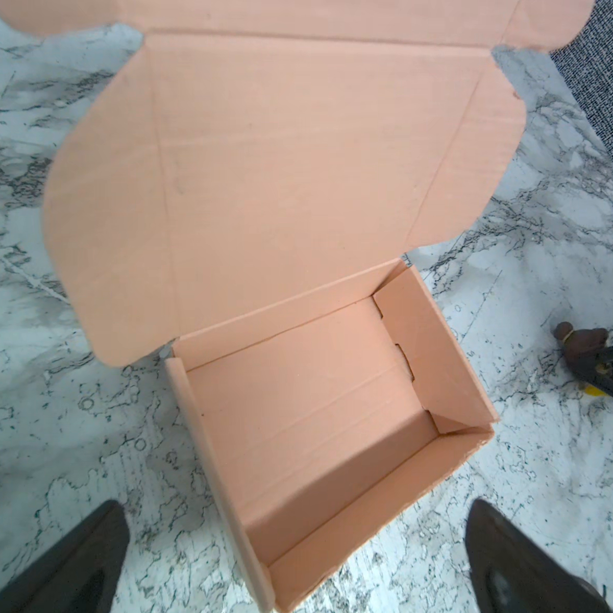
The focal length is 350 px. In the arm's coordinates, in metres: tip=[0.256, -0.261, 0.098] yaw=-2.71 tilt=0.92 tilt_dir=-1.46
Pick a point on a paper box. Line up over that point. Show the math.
Paper box: pixel (300, 137)
Going straight down, the gripper lands at: (221, 496)
Error right in the image ≈ -0.005 m, ignoring height (the point only appears right of the landing spot because of the viewpoint)
Error up in the image ≈ 0.101 m
Image right, in the arm's axes = (cos(yaw), sin(yaw)) = (cos(-2.71), sin(-2.71)) = (-0.908, -0.418)
Image up, in the arm's axes = (-sin(yaw), cos(yaw)) = (0.418, -0.908)
Move = error right × image right + error up × image up = -0.005 × (-0.908, -0.418) + 0.101 × (0.418, -0.908) = (0.047, -0.090) m
New position = tip + move = (0.256, -0.261) + (0.047, -0.090) = (0.303, -0.351) m
Distance to move = √(0.047² + (-0.090)²) = 0.102 m
Lined up before the move (within 0.02 m)? 0.102 ≥ 0.02, so no
